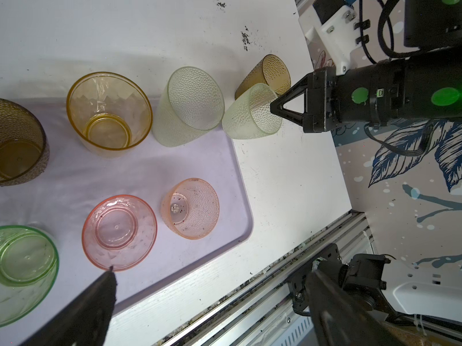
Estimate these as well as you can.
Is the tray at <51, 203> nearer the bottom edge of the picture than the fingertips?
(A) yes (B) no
B

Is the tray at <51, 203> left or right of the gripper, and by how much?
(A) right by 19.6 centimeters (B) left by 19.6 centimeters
B

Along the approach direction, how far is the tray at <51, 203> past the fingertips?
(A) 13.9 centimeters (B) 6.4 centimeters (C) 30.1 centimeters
A

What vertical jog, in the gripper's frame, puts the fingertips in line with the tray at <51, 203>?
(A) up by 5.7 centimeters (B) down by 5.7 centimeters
B

